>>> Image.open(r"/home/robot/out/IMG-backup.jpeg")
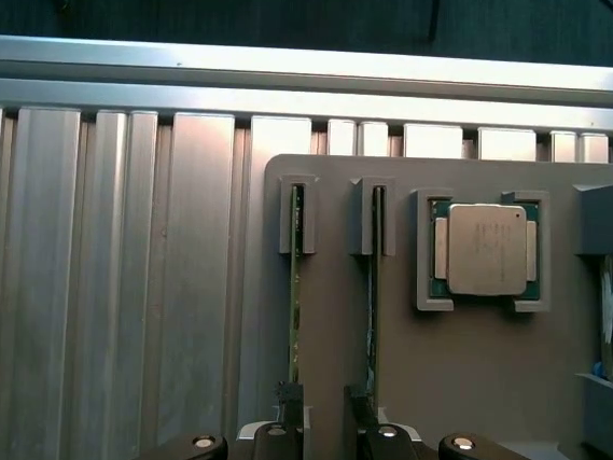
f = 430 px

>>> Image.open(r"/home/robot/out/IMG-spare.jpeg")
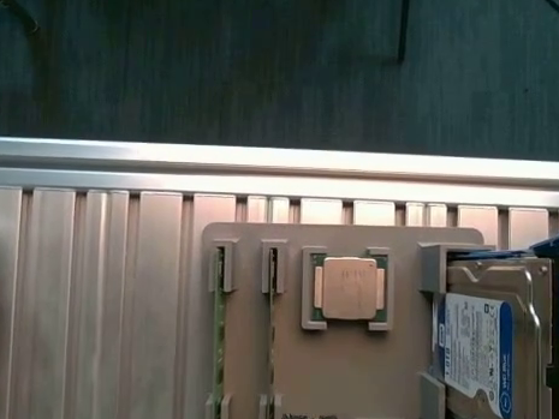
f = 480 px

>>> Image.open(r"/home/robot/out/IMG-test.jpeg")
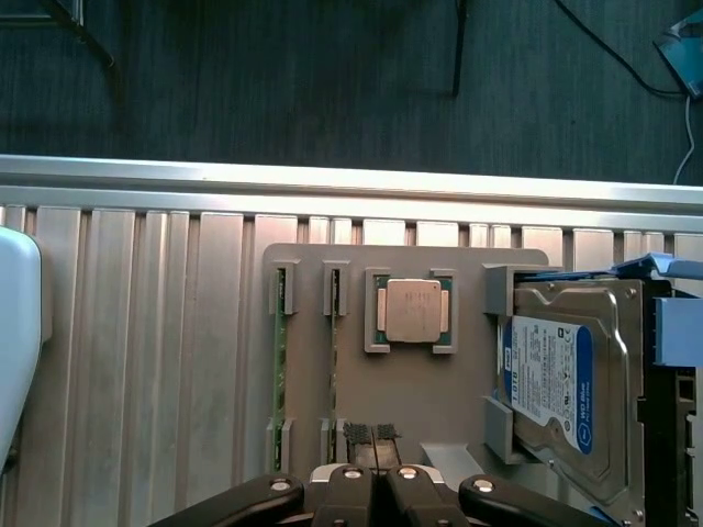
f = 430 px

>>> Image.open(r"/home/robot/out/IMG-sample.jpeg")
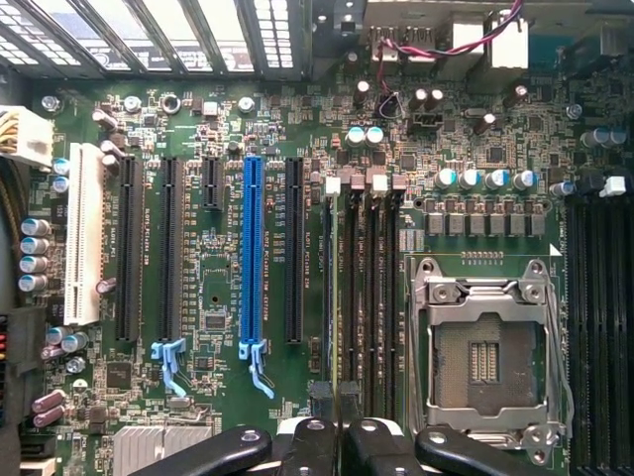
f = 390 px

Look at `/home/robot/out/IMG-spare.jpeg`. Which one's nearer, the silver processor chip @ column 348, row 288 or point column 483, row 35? the silver processor chip @ column 348, row 288
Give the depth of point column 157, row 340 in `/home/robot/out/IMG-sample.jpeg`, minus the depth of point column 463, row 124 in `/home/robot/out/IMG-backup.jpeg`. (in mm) -33 mm
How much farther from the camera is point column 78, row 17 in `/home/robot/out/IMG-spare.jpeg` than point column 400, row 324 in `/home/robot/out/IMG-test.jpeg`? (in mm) 959 mm
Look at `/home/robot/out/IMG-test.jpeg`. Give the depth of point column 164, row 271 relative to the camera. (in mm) ~316 mm
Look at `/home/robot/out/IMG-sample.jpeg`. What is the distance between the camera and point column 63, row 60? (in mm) ~182 mm
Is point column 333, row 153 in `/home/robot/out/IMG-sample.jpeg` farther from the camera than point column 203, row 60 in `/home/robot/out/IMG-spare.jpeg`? no
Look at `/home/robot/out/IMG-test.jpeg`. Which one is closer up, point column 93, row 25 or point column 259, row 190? point column 259, row 190
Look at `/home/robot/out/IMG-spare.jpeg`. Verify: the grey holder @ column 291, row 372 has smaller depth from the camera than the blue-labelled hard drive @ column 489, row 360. no
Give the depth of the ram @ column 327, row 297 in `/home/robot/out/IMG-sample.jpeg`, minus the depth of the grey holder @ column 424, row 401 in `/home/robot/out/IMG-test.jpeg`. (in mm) -113 mm
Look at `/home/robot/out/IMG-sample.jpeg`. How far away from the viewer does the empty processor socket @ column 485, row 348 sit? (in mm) ~194 mm
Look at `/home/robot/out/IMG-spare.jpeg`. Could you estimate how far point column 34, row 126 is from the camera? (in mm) ~1208 mm
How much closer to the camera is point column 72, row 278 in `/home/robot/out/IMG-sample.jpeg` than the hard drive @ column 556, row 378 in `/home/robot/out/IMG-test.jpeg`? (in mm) 44 mm
